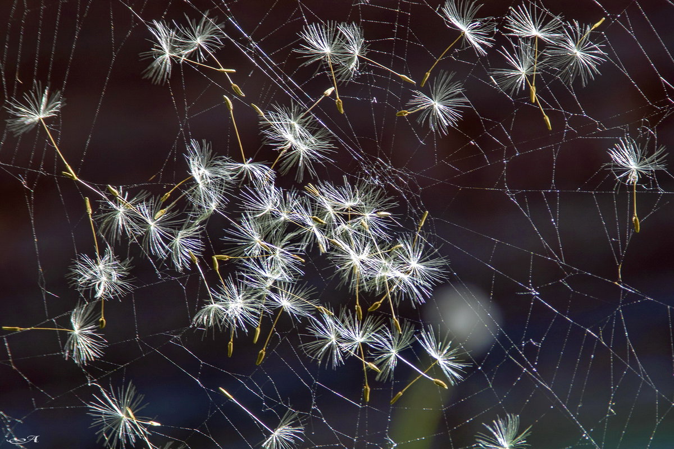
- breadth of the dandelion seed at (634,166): 0.9 cm
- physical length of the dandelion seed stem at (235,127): 1.1 cm
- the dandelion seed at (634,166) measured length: 1.6 cm
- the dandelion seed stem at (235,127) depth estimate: 7.2 cm
